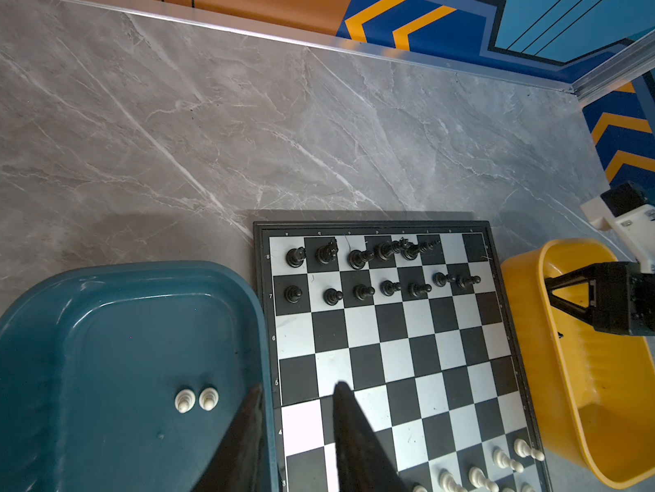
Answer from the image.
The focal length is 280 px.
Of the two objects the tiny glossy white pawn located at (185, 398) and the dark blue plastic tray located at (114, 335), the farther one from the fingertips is the dark blue plastic tray.
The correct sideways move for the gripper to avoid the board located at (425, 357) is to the left.
